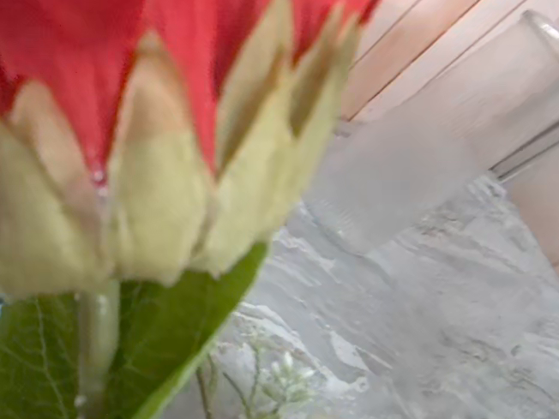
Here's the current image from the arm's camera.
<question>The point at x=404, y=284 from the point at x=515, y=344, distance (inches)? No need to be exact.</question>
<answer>It's about 6 in.</answer>
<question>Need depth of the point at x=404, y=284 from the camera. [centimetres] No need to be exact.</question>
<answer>Around 57 cm.</answer>
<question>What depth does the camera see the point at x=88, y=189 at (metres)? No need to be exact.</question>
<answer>Somewhere near 0.07 m.</answer>
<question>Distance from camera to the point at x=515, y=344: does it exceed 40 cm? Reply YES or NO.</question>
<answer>YES</answer>
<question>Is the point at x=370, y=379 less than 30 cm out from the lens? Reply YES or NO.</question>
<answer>NO</answer>
